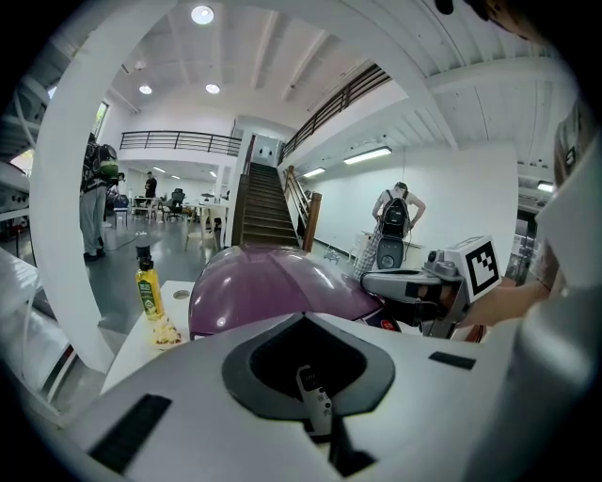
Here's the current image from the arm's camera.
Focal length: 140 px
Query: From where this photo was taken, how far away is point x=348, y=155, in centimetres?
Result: 325 centimetres
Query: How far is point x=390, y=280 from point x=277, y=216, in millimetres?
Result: 3512 millimetres
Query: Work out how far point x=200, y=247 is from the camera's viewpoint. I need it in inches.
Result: 89 inches
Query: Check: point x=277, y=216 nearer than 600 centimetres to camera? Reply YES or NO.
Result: YES
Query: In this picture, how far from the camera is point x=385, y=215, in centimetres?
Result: 158 centimetres
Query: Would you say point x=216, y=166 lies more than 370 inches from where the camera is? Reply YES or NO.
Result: NO
